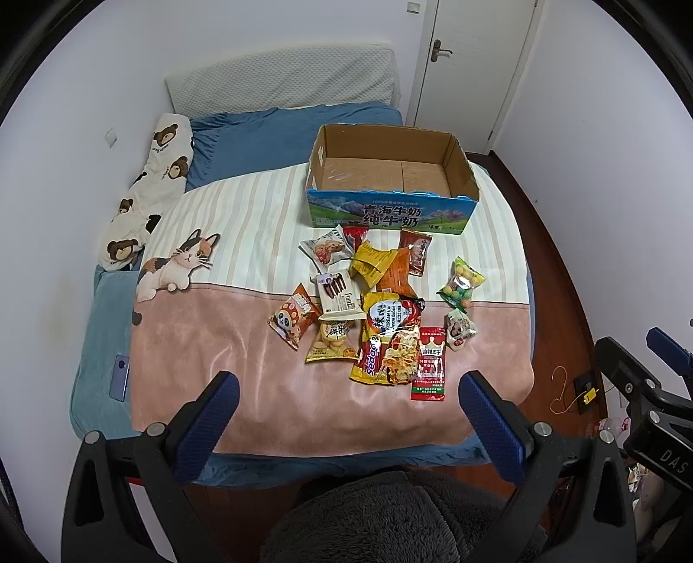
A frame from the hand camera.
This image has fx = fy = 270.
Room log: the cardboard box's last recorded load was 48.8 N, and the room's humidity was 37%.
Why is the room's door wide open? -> The door is not wide open; it is closed.
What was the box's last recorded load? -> 48.8 N
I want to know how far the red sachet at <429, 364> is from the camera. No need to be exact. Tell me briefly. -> I'd say 411 mm.
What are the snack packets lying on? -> They are lying on a bed with a striped and pinkish-brown cover.
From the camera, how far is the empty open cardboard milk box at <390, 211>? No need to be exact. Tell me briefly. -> Approximately 453 mm.
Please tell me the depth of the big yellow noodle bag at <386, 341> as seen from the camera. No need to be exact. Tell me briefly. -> Around 417 mm.
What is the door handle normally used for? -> It is used to open and close the door.
